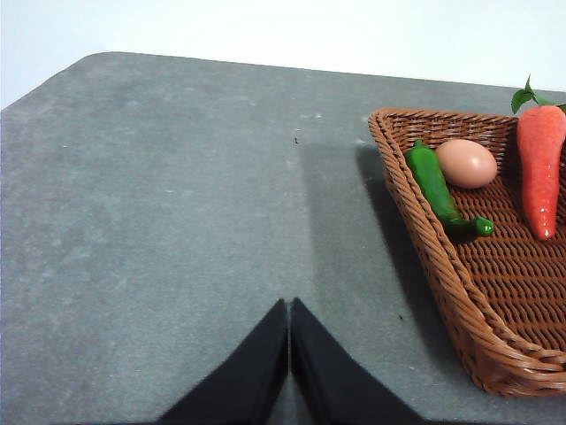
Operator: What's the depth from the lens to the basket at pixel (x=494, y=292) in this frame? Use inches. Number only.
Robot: 11
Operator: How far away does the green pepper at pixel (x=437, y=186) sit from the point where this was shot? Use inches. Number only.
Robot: 13
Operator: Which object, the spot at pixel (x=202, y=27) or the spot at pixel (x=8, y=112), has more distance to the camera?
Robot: spot at pixel (x=202, y=27)
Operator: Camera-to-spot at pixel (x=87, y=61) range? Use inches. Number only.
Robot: 26
